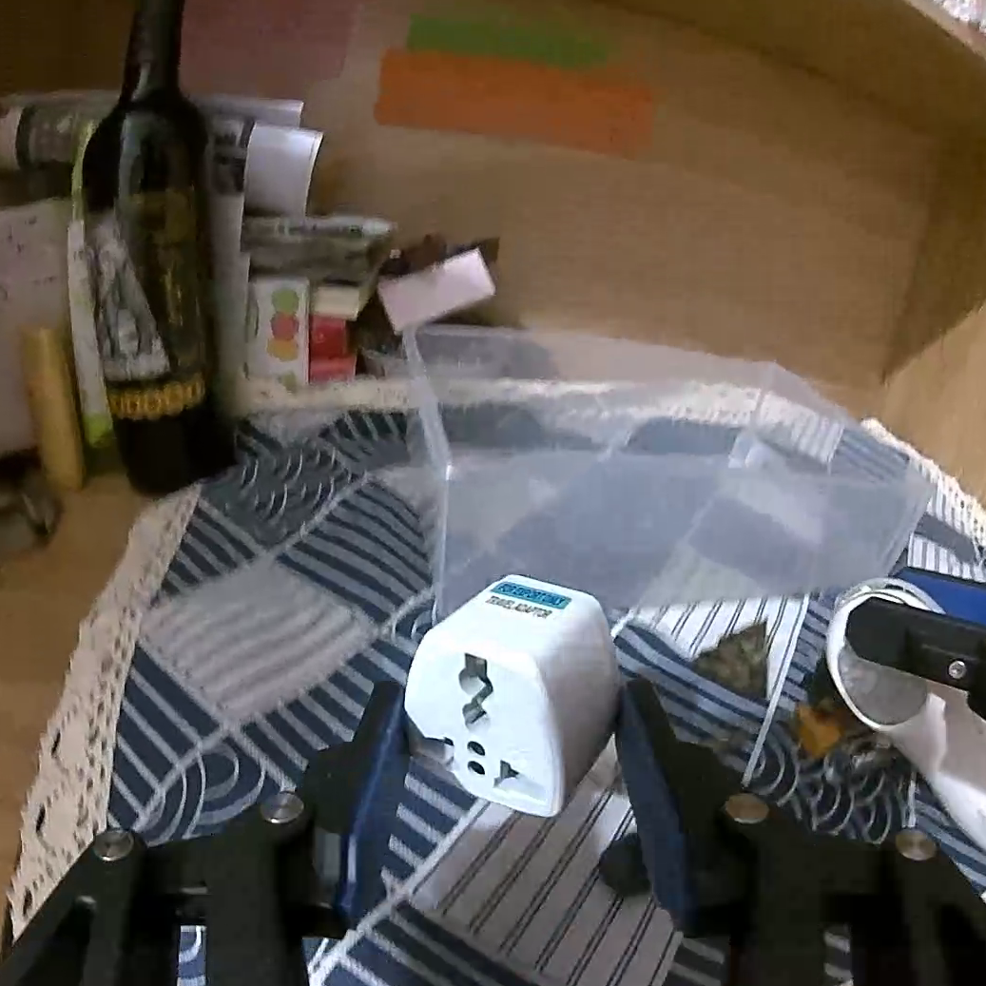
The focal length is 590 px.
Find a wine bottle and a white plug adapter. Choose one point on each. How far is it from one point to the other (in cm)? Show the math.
Wine bottle: at (147, 151), depth ≈ 18.1 cm
White plug adapter: at (512, 688), depth ≈ 9.5 cm
Offset in the image plane ≈ 26.6 cm
Depth offset = 18.1 − 9.5 = 8.6 cm
Straight-line distance = √(offset in the image plane² + depth offset²) = √(26.6² + 8.6²) = 28.0 cm
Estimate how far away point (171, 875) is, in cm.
6.4
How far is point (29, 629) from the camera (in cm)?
19.0
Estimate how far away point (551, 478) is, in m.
0.194
